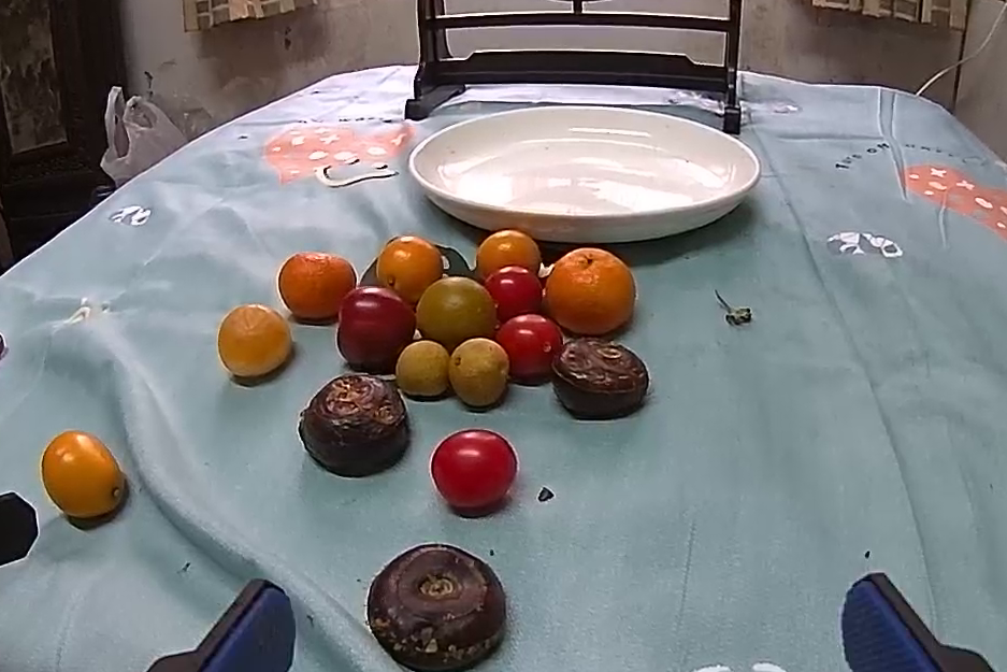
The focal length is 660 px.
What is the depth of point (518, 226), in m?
0.382
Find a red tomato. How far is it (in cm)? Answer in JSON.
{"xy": [474, 466], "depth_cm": 23.3}
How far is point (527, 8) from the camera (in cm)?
118.8
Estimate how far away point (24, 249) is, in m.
1.488
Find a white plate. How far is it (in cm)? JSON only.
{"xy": [576, 175], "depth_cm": 49.6}
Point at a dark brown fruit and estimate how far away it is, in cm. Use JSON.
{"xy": [439, 606], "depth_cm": 18.7}
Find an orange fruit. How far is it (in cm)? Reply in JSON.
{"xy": [588, 291], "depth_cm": 31.7}
